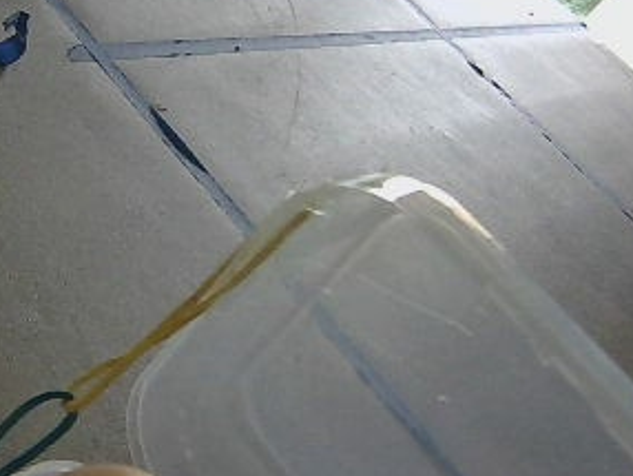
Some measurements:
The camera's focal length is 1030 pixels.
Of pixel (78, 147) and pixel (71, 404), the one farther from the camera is pixel (78, 147).
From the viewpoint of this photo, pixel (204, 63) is 506 mm away.
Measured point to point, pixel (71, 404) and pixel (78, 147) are 124 mm apart.
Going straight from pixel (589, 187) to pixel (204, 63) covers 354 mm.
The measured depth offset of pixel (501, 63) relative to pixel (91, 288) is 510 mm.
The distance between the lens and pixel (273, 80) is 543 mm.
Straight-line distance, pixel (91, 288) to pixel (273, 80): 235 mm.
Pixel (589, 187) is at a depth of 758 mm.
